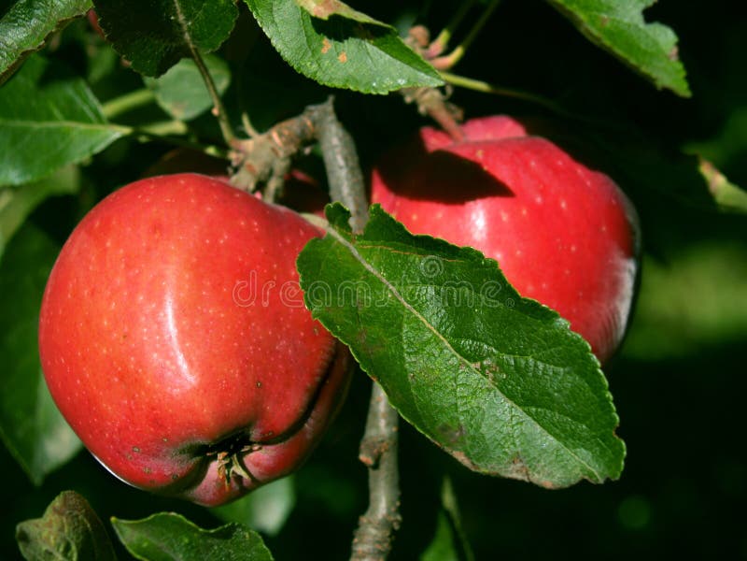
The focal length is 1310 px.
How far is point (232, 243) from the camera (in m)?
0.29
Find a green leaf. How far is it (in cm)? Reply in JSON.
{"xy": [463, 353], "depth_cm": 27.9}
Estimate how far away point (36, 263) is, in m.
0.38
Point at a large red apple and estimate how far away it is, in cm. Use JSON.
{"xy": [188, 339], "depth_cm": 27.9}
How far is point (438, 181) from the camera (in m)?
0.33
